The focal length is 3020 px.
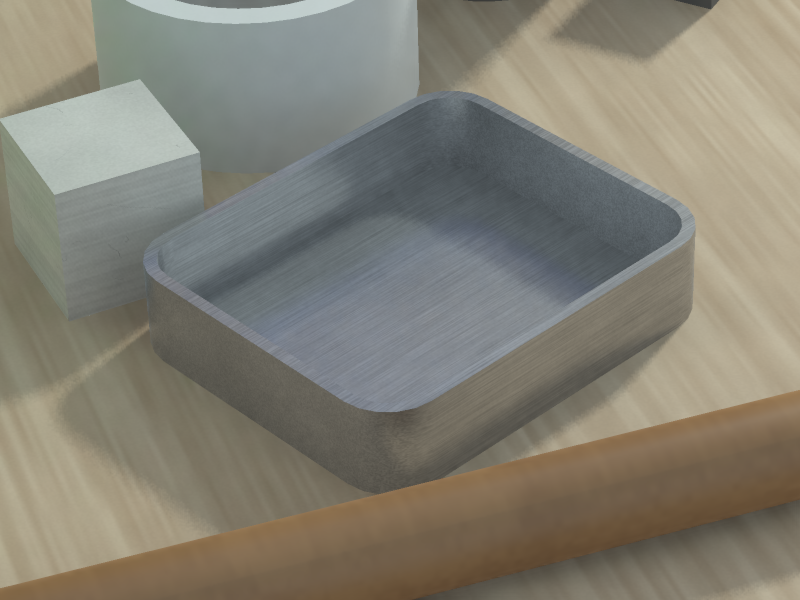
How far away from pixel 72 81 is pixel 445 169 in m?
0.120

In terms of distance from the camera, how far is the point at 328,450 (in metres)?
0.723

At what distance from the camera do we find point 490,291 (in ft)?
2.555

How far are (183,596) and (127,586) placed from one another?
12 mm

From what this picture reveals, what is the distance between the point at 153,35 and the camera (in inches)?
32.02

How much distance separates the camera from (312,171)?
0.791m

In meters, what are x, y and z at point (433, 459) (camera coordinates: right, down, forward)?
(0.008, 0.038, 0.718)

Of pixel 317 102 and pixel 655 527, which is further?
pixel 317 102

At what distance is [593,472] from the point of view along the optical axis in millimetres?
686

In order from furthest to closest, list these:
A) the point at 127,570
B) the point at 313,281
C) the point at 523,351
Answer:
1. the point at 313,281
2. the point at 523,351
3. the point at 127,570

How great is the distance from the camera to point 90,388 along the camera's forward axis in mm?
756

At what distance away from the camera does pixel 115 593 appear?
25.88 inches

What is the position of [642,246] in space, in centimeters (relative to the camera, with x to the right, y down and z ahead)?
(6.3, -1.4, 78.4)

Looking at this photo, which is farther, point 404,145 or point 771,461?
point 404,145

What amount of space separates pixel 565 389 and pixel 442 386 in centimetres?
4.6

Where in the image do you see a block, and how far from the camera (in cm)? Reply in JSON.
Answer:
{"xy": [97, 192], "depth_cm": 76.1}

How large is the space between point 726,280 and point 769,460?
10.0 cm

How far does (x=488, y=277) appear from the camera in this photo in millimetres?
784
